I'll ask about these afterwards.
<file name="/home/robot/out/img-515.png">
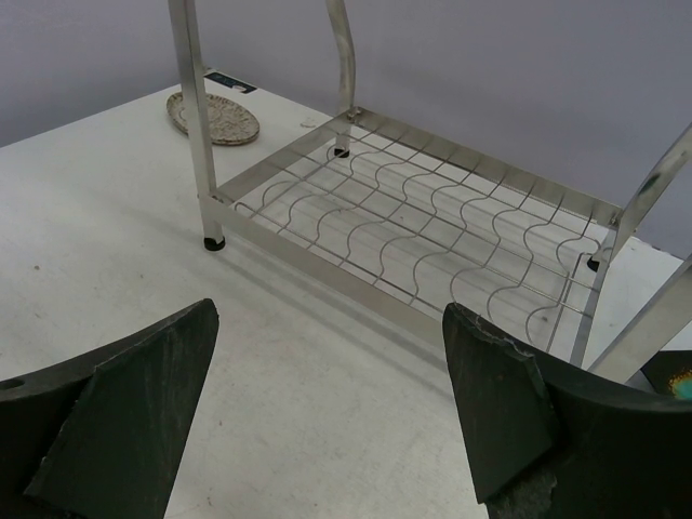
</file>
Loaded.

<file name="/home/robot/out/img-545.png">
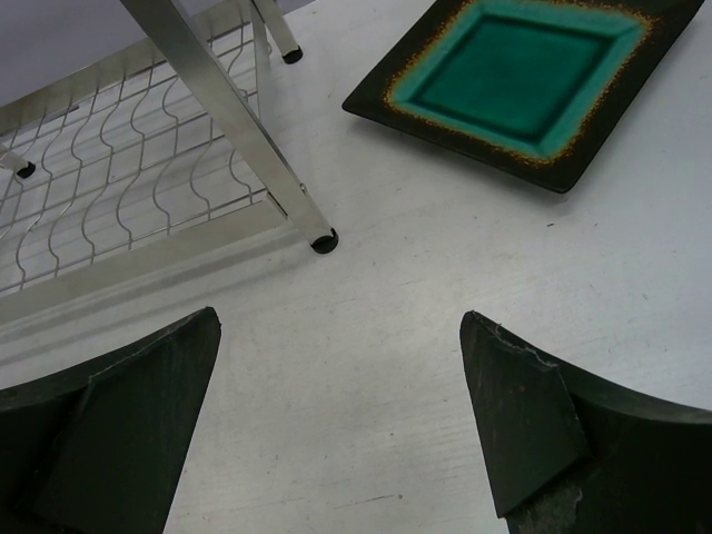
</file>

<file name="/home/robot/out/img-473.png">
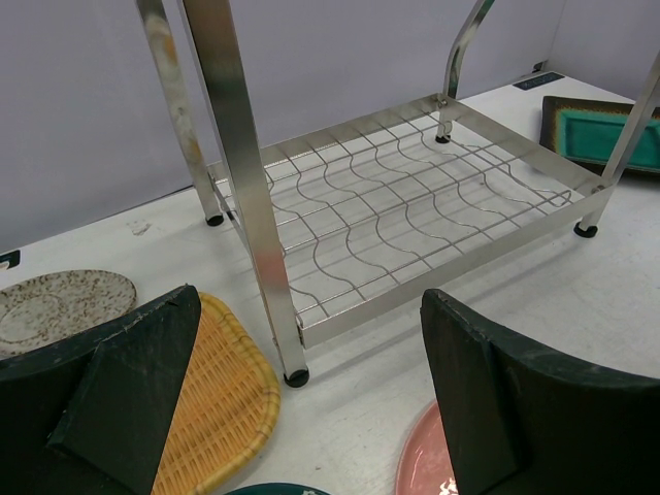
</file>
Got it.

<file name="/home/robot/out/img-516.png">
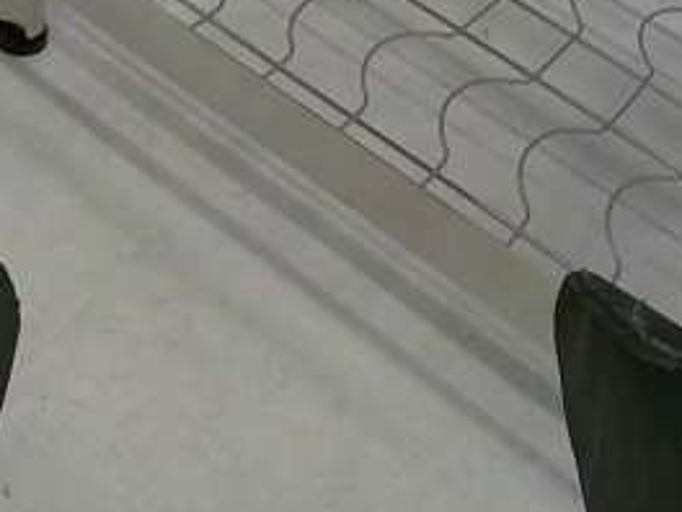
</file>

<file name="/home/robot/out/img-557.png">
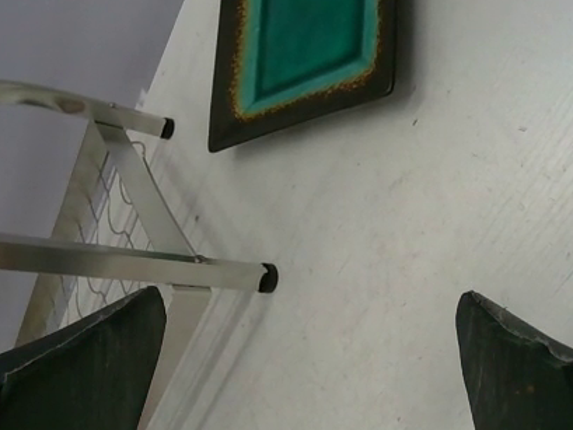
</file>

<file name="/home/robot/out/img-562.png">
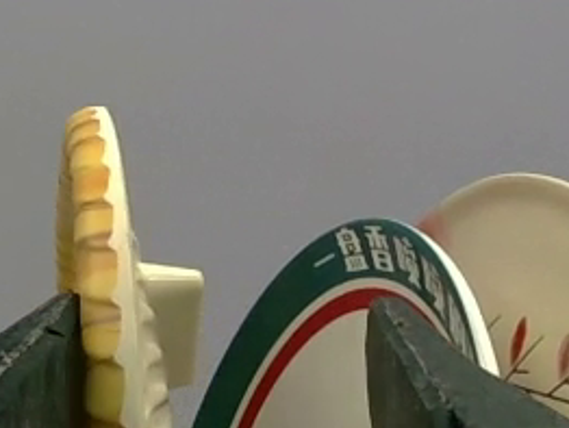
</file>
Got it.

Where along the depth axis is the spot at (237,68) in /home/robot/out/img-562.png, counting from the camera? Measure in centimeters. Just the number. 46.6
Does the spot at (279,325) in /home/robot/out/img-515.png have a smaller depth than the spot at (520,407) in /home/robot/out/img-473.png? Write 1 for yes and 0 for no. 0
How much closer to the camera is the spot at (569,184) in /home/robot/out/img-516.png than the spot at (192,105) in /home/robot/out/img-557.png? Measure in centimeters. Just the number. 11.6
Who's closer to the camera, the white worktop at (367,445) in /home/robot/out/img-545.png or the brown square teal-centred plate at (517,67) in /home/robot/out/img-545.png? white worktop
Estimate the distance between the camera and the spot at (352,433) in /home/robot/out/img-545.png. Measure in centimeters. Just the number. 27.8
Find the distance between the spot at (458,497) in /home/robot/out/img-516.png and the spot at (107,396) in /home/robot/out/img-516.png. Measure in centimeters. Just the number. 12.5
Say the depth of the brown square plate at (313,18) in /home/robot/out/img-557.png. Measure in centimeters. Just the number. 41.6
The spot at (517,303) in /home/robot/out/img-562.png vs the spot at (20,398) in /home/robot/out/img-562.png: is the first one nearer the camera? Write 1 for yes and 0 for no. 0
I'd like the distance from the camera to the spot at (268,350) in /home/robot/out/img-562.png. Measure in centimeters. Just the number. 31.0
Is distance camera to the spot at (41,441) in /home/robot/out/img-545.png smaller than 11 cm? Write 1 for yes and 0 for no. 1
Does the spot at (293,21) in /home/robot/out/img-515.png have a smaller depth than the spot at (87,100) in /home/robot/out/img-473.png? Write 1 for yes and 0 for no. 0
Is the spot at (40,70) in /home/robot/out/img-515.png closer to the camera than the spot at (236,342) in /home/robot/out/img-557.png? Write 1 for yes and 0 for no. 0
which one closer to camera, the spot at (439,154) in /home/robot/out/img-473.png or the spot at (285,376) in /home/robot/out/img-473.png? spot at (285,376) in /home/robot/out/img-473.png
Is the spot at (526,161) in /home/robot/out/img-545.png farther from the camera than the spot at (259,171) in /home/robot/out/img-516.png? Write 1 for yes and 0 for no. 0
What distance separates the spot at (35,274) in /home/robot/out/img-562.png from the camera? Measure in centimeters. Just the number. 46.9
